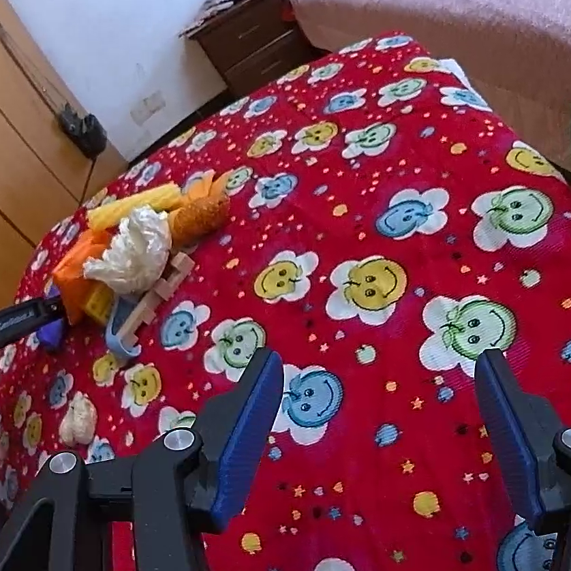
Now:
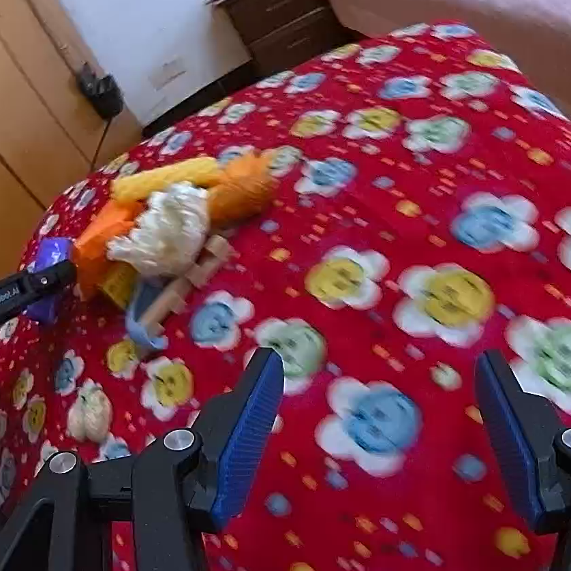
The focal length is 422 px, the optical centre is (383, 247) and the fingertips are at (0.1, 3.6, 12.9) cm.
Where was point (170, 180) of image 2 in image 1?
[134, 206]
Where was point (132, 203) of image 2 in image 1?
[103, 229]
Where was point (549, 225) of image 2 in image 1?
[461, 210]
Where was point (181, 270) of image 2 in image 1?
[150, 285]
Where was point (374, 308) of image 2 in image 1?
[306, 300]
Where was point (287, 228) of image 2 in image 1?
[239, 239]
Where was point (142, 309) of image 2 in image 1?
[119, 323]
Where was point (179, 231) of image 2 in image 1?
[144, 250]
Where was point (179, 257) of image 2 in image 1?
[146, 273]
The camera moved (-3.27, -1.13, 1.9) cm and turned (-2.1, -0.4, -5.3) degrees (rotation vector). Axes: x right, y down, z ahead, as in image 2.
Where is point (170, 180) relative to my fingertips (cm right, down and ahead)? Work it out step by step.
In image 1: (134, 206)
Lens distortion: too large to triangulate
Estimated depth: about 24.6 cm
Right of the camera: about -13.8 cm
Down from the camera: about -4.3 cm
From the fingertips = (right, down, depth) - fingertips = (-13.8, -4.3, 24.6) - (0.1, 3.6, 12.9) = (-13.9, -7.9, 11.7) cm
Between the fingers? no
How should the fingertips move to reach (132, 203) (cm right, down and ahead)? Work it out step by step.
In image 1: (103, 229)
Lens distortion: too large to triangulate
Estimated depth: about 23.6 cm
Right of the camera: about -16.1 cm
Down from the camera: about -2.8 cm
From the fingertips = (right, down, depth) - fingertips = (-16.1, -2.8, 23.6) - (0.1, 3.6, 12.9) = (-16.2, -6.4, 10.7) cm
Between the fingers? no
